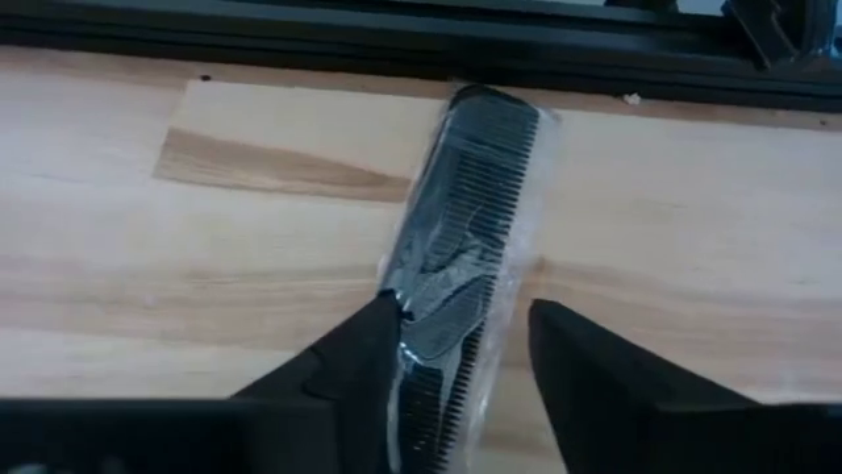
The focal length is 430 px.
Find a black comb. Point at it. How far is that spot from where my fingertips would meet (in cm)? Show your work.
Where the fingertips would meet: at (462, 311), depth ~ 10.9 cm
Black comb: at (442, 270), depth ~ 11.8 cm
Forward = object depth - fingertip depth = 11.8 - 10.9 = 0.9 cm
Right of the fingertips ~ -0.5 cm
Down from the fingertips ~ -1.0 cm
Total distance = sqrt(forward**2 + right**2 + down**2) = sqrt(0.9**2 + (-0.5)**2 + (-1.0)**2) = 1.4 cm
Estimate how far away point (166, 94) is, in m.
0.14
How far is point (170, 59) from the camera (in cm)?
14.8
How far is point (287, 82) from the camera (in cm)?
14.6
